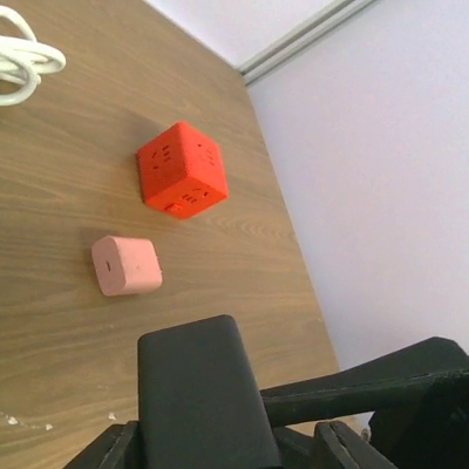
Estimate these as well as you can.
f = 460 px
the small pink adapter at pixel column 128, row 265_width	2 inches
